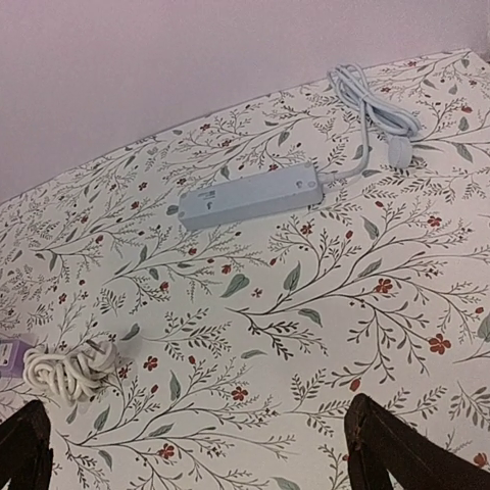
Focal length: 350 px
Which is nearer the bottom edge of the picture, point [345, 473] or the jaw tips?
point [345, 473]
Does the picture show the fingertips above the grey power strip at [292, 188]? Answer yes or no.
no
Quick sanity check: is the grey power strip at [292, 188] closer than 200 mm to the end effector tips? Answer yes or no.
no
